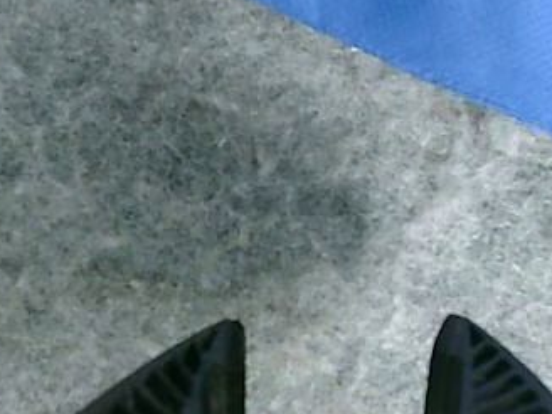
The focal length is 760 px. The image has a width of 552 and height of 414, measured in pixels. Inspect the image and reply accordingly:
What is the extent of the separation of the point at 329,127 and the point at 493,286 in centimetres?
4.8

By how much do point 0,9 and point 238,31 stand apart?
0.163 feet

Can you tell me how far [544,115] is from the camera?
15.1 centimetres

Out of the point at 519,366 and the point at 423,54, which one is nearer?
the point at 519,366

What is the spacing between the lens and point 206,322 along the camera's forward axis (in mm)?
157

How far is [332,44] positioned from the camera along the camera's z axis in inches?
6.38

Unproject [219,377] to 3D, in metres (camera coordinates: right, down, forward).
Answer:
(-0.008, 0.025, 0.114)

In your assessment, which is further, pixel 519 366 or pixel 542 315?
pixel 542 315

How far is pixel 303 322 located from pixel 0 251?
6.3 cm

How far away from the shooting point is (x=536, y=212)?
158 millimetres

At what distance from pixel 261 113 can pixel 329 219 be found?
0.026 metres

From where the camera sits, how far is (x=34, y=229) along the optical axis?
0.159 metres

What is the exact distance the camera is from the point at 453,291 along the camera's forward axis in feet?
0.515

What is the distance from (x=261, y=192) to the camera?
159 millimetres

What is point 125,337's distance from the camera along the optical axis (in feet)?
0.515

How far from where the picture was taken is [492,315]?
15.7cm

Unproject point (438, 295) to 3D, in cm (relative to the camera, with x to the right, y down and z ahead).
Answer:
(3.4, 1.8, 15.7)

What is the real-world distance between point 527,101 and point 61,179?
0.097 meters

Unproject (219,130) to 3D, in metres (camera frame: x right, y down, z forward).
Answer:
(-0.012, -0.016, 0.161)

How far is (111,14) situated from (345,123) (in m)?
0.055
